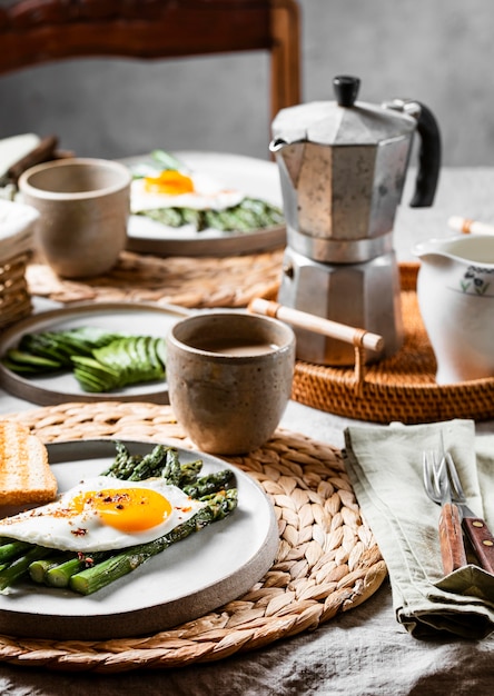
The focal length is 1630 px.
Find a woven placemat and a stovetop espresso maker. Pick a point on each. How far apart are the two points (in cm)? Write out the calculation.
Woven placemat: at (167, 280), depth ≈ 134.7 cm
Stovetop espresso maker: at (347, 211), depth ≈ 114.8 cm
Offset in the image plane ≈ 14.3 cm
Depth offset = 134.7 − 114.8 = 19.9 cm
Total distance = √(offset in the image plane² + depth offset²) = √(14.3² + 19.9²) = 24.5 cm
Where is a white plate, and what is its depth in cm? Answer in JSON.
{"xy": [213, 239], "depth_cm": 137.7}
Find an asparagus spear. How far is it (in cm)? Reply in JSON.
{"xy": [151, 548], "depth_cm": 93.3}
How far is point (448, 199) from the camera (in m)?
1.53
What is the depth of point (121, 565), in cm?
91.6
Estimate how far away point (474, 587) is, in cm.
89.7
